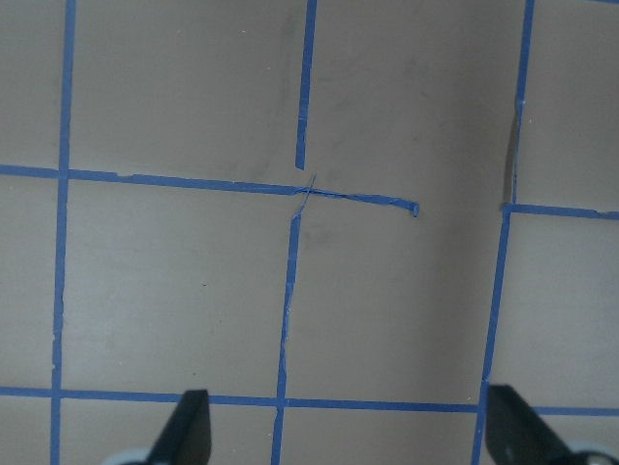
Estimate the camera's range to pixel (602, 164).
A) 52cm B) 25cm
A
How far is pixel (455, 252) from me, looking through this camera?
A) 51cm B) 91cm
A
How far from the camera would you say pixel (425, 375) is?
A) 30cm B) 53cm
B
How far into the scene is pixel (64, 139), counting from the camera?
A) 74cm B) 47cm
B
